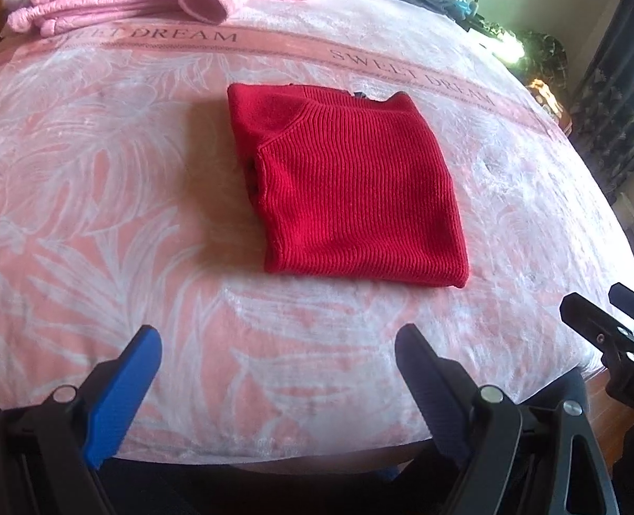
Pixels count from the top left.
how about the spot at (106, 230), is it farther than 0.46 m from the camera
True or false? False
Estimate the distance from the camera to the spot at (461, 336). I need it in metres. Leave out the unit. 0.251
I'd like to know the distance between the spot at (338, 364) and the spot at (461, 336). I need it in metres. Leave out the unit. 0.117
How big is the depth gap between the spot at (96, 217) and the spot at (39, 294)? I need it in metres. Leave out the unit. 0.037
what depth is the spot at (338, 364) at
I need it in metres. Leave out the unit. 0.208
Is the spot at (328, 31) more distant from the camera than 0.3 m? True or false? True
